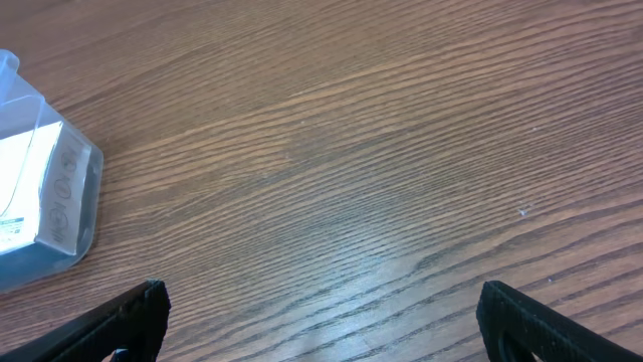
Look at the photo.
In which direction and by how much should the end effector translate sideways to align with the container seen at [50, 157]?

Left: 19.3 cm.

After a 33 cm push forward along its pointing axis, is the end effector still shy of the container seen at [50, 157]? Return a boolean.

False

